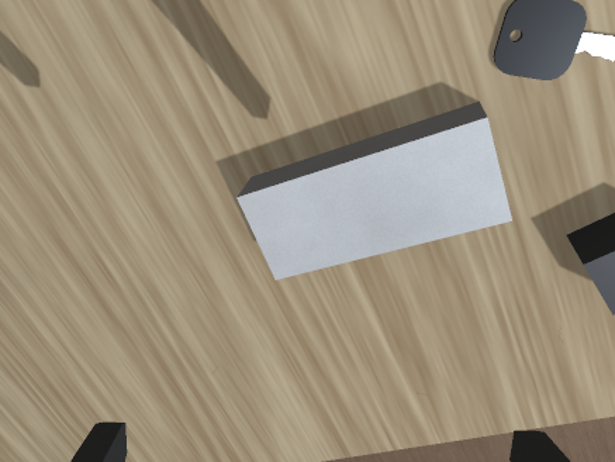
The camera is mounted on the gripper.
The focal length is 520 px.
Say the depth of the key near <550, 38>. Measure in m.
0.180 m
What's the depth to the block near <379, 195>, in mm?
194 mm
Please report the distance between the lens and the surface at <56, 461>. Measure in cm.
34.5 cm
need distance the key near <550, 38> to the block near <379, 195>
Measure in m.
0.077 m
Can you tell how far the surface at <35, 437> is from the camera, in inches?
13.2 in
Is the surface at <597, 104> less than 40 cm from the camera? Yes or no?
yes
